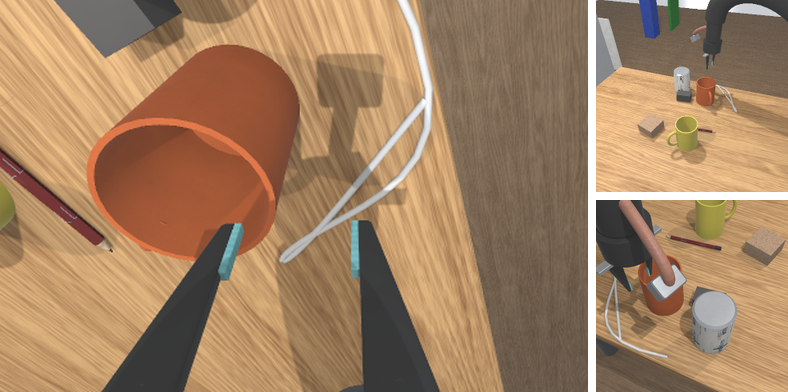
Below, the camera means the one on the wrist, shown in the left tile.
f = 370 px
Q1. how far is the pencil at pixel (23, 177) off the gripper centerline, left or right? Roughly is fine.
A1. 22 cm to the left.

Q2. How far in the gripper's pointing direction does the pencil at pixel (23, 177) lie beyond the fingertips? Roughly is fine.
A2. Around 13 cm.

Q3. From the tips of the fingers, how far is it to the mug at pixel (192, 168)? Roughly is fine.
A3. Around 14 cm.

